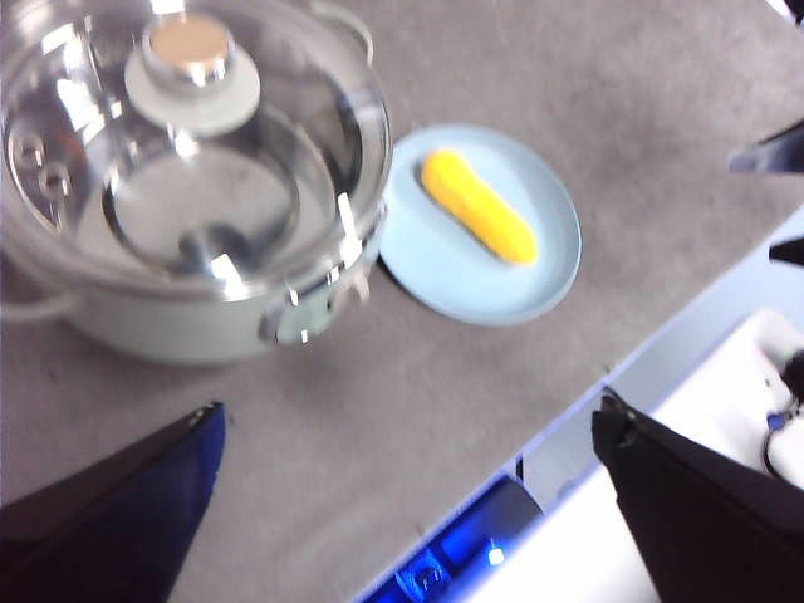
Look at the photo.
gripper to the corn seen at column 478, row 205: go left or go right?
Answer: right
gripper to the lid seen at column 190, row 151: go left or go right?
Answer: left
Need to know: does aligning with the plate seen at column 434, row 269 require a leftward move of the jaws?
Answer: no
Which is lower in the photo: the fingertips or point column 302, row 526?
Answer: point column 302, row 526
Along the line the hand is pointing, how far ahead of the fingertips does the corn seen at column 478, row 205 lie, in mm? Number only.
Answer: 388
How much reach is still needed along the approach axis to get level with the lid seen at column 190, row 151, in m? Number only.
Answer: 0.344
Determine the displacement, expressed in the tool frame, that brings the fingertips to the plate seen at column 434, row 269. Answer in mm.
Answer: right 20, then down 76, then forward 362
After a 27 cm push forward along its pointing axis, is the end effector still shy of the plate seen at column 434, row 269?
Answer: yes
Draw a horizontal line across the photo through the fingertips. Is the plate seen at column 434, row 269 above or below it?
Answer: above
